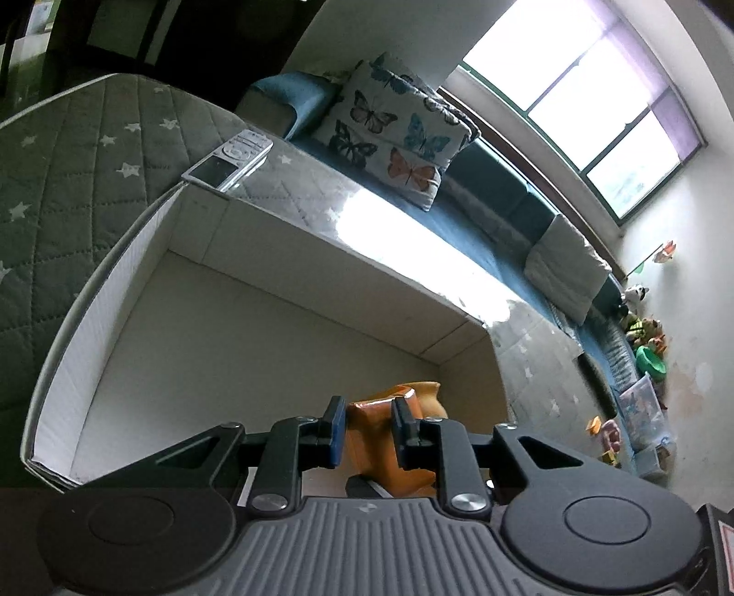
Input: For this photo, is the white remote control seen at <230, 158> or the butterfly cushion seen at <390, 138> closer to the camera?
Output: Out of the white remote control seen at <230, 158> and the butterfly cushion seen at <390, 138>, closest to the camera is the white remote control.
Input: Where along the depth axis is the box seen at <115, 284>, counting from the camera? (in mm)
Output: In this image, the depth of the box seen at <115, 284> is roughly 133 millimeters.
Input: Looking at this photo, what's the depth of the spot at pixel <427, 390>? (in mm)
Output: The estimated depth of the spot at pixel <427, 390> from the camera is 221 millimeters.
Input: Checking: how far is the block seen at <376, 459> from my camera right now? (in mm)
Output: The camera sees the block seen at <376, 459> at a depth of 141 millimeters.
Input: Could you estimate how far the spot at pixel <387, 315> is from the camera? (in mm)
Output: The spot at pixel <387, 315> appears at a camera distance of 282 millimeters.
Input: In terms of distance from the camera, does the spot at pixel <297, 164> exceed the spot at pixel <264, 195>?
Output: yes
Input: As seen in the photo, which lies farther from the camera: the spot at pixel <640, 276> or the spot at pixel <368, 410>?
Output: Of the spot at pixel <640, 276> and the spot at pixel <368, 410>, the one with the larger depth is the spot at pixel <640, 276>.
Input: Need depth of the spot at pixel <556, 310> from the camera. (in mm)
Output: The camera is separated from the spot at pixel <556, 310> by 1800 millimeters.
